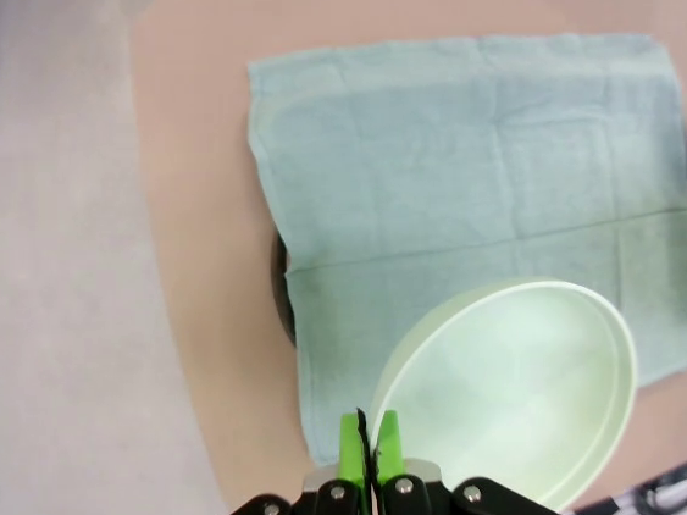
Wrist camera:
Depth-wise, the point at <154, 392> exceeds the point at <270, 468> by 894 mm.
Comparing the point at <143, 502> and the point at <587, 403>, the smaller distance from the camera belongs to the point at <587, 403>.
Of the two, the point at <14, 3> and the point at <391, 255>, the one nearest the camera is the point at <391, 255>.
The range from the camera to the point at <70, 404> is 1277 mm.
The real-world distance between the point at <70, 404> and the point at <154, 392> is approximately 361 mm.
